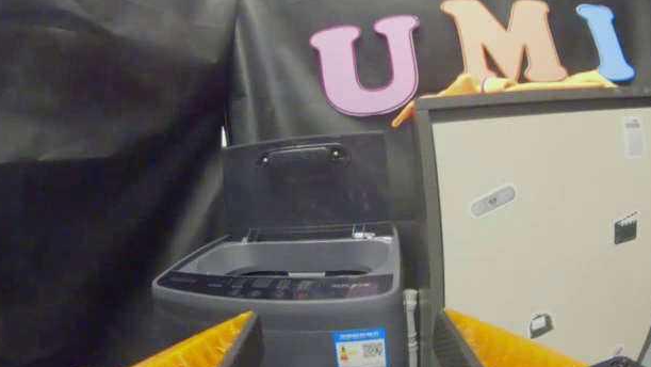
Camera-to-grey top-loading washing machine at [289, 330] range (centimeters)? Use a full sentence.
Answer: By my estimate, the grey top-loading washing machine at [289, 330] is 37.6 cm from the camera.
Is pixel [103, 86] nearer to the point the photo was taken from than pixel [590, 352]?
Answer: no
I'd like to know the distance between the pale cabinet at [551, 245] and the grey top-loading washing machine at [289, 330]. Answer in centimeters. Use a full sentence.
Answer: The pale cabinet at [551, 245] and the grey top-loading washing machine at [289, 330] are 32.9 cm apart.
